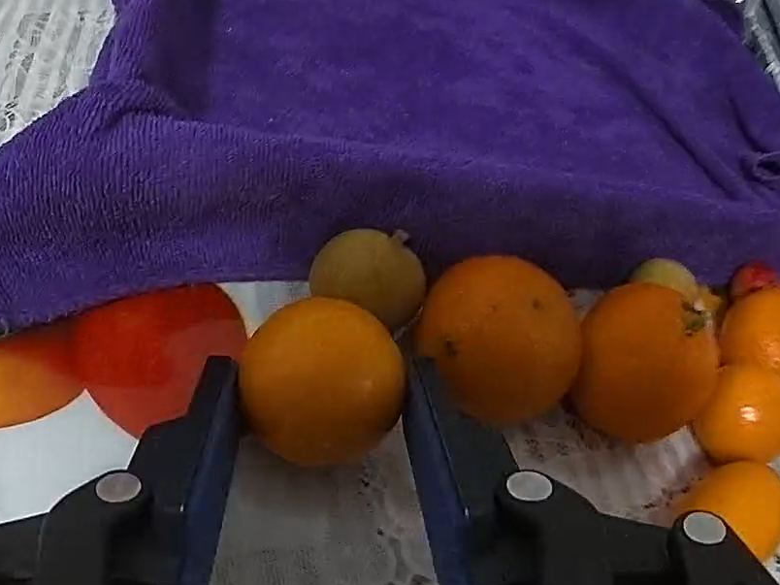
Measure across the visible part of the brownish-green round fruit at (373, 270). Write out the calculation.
Physical size ~ 2.6 cm
Edges: (322, 248), (424, 293)
Size in pixels = sqrt((424 - 322)**2 + (293 - 248)**2) = 111 px
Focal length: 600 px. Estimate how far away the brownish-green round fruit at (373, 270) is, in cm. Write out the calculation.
Depth = focal length * physical size / size in pixels = 600 * 2.6 / 111 = 14.1 cm
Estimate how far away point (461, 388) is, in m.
0.127
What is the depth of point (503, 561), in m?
0.068
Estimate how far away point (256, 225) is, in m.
0.143
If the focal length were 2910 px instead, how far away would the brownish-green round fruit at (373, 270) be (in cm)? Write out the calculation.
Depth = focal length * physical size / size in pixels = 2910 * 2.6 / 111 = 68.2 cm
